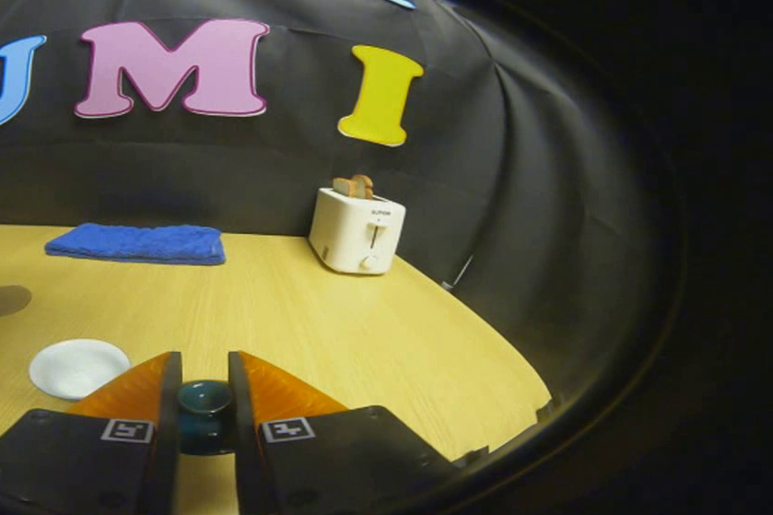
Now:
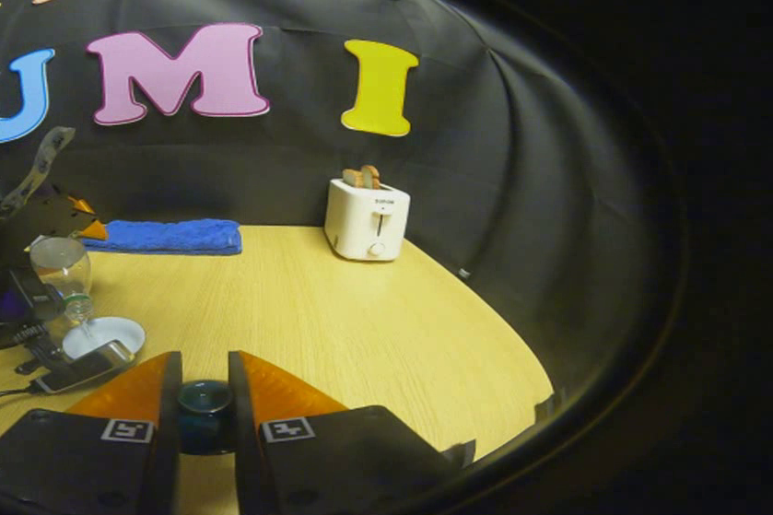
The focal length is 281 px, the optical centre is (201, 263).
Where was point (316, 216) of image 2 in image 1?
[301, 225]
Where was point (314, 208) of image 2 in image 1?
[299, 217]
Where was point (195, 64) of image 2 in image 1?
[193, 58]
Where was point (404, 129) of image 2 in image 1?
[399, 139]
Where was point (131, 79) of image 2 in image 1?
[121, 70]
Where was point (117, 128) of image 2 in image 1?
[99, 122]
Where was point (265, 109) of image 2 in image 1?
[261, 110]
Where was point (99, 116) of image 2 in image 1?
[81, 108]
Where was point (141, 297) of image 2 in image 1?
[118, 307]
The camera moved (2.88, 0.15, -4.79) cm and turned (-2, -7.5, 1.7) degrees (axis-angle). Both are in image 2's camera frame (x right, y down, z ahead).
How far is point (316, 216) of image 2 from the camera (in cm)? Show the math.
Same point in image 1: (301, 225)
Lens distortion: too large to triangulate
Estimated depth ≈ 61.5 cm
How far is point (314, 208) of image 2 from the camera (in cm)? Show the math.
Same point in image 1: (299, 217)
Lens distortion: too large to triangulate
Estimated depth ≈ 60.3 cm
